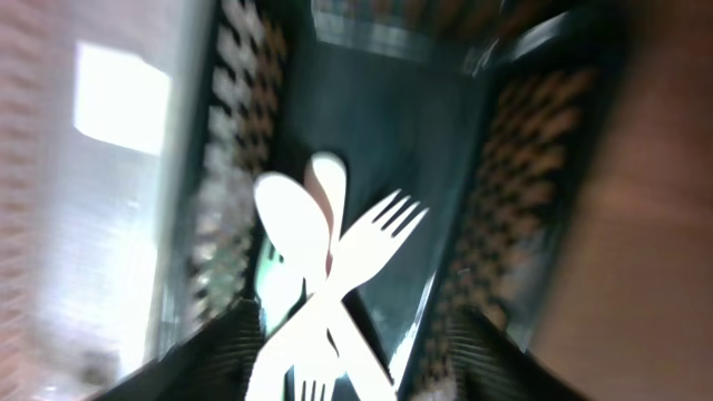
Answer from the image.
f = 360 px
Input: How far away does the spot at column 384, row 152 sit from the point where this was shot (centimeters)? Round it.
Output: 19 centimeters
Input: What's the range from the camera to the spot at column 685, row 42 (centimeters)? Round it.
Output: 18 centimeters
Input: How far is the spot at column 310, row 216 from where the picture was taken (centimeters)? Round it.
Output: 18 centimeters
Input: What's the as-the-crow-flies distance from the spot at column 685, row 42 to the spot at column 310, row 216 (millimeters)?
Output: 207 millimeters
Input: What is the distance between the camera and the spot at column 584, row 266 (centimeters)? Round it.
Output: 21 centimeters
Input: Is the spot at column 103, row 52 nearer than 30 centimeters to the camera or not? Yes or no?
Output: yes
